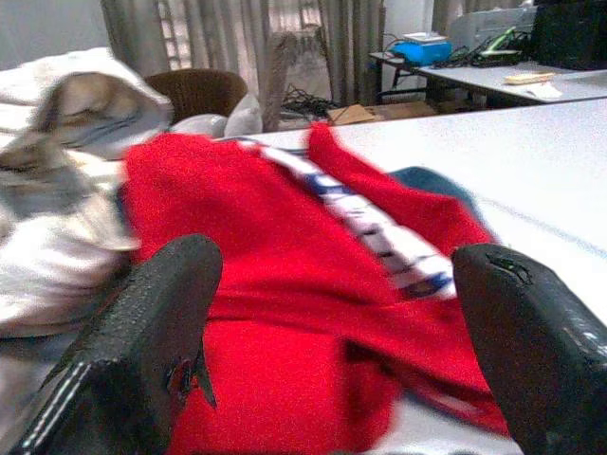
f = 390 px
Is the spot at (531, 193) or is the spot at (283, 427) the farther one from the camera?
spot at (531, 193)
Is the spot at (31, 348) or is the spot at (61, 109) the farther one from the camera?
spot at (61, 109)
Is the spot at (308, 193) or is the spot at (106, 250) the farther one from the camera?
spot at (308, 193)
